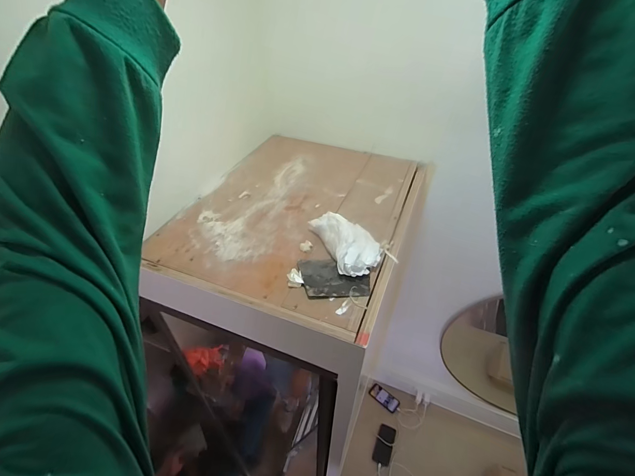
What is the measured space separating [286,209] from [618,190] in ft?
2.111

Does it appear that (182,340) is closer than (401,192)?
No

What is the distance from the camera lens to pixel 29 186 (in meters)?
0.200

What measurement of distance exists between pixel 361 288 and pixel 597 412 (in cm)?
43.3

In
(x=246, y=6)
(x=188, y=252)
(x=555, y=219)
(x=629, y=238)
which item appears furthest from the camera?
(x=246, y=6)

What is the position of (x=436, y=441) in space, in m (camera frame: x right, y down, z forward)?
(0.584, 0.996, 1.546)

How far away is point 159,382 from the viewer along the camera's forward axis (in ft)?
5.205

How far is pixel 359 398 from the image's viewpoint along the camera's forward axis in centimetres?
168.6

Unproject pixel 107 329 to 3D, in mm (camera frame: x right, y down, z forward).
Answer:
(-143, 63, 215)

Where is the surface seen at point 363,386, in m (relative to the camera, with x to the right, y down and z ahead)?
(0.246, 0.800, 1.702)

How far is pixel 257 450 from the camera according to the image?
1907 mm

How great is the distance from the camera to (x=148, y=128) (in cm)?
25.4

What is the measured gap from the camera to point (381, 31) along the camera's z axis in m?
0.827

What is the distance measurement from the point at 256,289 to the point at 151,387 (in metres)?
1.338

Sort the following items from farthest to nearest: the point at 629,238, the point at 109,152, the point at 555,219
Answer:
the point at 109,152
the point at 555,219
the point at 629,238

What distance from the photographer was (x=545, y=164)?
0.197m

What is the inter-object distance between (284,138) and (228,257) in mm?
499

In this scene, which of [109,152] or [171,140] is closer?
[109,152]

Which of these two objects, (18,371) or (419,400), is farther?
(419,400)

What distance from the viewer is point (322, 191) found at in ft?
2.708

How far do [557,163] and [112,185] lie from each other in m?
0.301

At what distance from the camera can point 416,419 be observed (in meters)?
1.636

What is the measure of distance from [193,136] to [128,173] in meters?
0.687
